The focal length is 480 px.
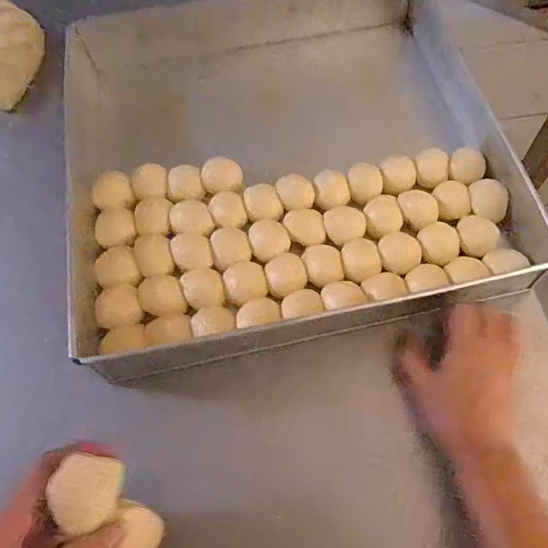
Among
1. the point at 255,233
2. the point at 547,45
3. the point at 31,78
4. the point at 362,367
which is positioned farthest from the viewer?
the point at 547,45

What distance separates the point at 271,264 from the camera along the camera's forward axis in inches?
17.69

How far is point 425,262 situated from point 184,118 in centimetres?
37.7

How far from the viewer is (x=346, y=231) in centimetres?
46.0

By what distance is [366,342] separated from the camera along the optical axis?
0.427 meters

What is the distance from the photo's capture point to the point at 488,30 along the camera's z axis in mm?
1944

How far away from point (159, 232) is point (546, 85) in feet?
7.108

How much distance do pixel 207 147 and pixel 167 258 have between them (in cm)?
26.3

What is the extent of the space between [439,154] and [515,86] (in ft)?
6.332

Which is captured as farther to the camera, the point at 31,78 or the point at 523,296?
the point at 31,78

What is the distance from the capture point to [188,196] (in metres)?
0.491

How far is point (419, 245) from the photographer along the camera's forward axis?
0.447m

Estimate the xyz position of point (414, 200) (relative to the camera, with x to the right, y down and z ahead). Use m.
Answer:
(0.141, -0.074, 0.466)

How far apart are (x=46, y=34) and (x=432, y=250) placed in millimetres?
556

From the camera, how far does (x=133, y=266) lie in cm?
44.8

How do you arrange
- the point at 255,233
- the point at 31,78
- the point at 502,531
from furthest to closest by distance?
the point at 31,78, the point at 255,233, the point at 502,531

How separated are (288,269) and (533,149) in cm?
96.3

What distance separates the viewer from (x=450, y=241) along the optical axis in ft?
1.471

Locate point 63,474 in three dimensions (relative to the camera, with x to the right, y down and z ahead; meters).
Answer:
(-0.126, 0.122, 0.305)

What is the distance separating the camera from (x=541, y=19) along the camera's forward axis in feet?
6.066

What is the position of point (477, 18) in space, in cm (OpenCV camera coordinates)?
(86.4, -108.5, 195.1)

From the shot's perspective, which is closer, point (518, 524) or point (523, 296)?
point (518, 524)

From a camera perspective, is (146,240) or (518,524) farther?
(146,240)
